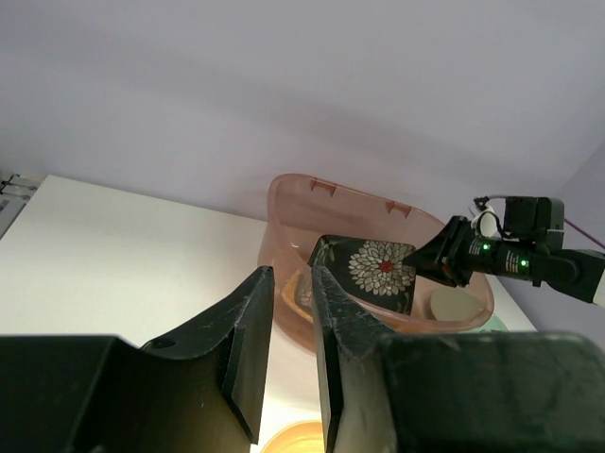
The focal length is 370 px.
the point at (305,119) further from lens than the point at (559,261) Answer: yes
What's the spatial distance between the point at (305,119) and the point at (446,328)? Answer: about 435 mm
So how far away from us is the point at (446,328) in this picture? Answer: about 504 mm
